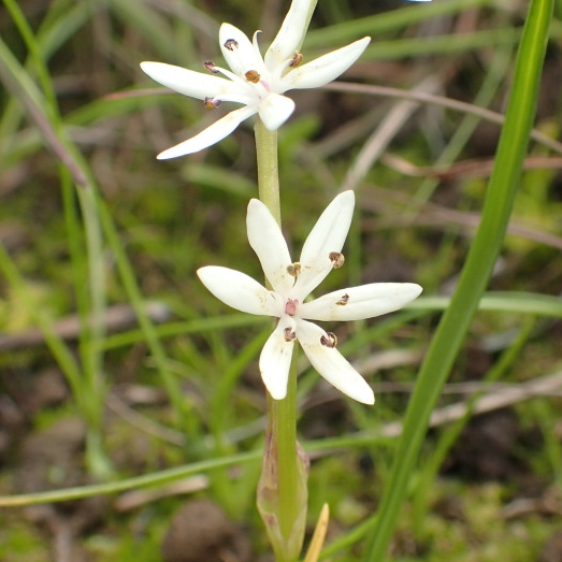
Q1. What's the length of the vector from the slender green stalk at 442,358 to the white star-shaped flower at 255,76? (in m)
A1. 0.036 m.

Q2. More than 0.09 m between the camera and the surface at 256,80?
A2. Yes.

Q3. Is the distance from the camera to the slender green stalk at 442,358 greater than the distance to the surface at 336,485?
A3. No.

